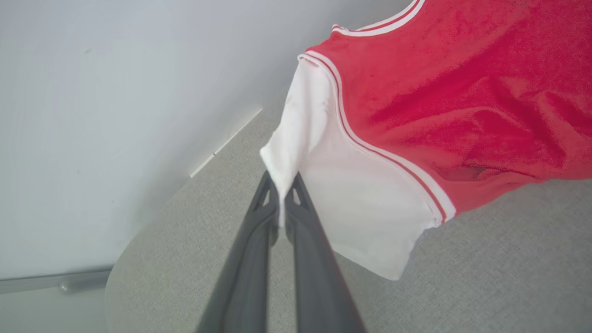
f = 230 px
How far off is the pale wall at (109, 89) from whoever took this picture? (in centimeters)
Approx. 36.2 centimeters
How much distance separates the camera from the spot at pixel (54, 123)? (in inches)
Approx. 13.8 inches
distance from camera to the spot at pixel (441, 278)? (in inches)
Approx. 8.9 inches
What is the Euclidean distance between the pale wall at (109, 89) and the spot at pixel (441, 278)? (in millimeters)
Approx. 523 millimeters
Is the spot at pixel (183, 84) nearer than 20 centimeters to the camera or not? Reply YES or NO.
NO
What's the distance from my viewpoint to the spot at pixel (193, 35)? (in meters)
Approx. 0.374 meters
